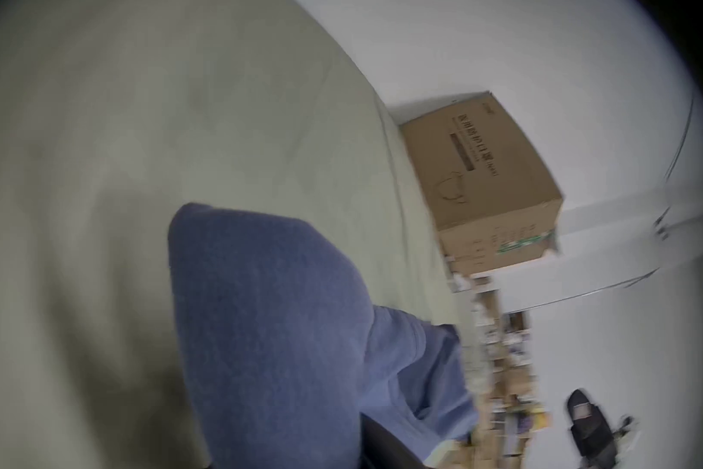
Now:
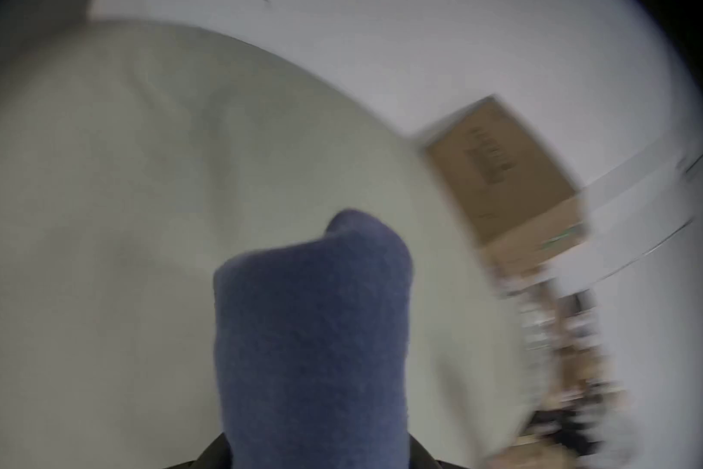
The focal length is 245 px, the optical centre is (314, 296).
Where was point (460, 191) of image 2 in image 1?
[430, 170]
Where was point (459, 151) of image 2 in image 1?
[439, 133]
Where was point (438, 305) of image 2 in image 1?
[395, 247]
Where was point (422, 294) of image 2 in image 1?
[376, 219]
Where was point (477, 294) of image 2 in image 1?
[436, 268]
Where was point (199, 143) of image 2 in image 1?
out of view
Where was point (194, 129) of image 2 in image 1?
out of view
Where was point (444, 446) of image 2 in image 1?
out of view
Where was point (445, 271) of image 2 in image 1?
[407, 219]
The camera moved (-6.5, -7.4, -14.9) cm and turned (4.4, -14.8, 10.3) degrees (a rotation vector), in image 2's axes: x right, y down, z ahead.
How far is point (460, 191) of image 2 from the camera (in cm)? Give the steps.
Same point in image 1: (430, 170)
Lens distortion: too large to triangulate
Depth by eye ≈ 85.1 cm
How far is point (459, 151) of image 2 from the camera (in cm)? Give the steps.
Same point in image 1: (439, 133)
Lens distortion: too large to triangulate
Depth by eye ≈ 84.9 cm
